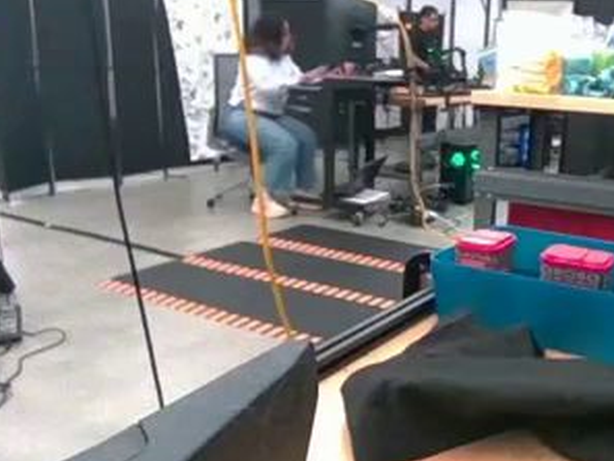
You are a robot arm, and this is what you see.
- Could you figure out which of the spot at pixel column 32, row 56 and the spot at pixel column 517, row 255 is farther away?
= spot at pixel column 32, row 56
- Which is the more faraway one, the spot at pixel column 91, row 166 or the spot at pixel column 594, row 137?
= spot at pixel column 91, row 166
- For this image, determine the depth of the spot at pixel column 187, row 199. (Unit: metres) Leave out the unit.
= 5.35
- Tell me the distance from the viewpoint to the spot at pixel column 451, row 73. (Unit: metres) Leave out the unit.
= 4.96
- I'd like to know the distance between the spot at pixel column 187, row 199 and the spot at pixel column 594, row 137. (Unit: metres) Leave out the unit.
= 3.44
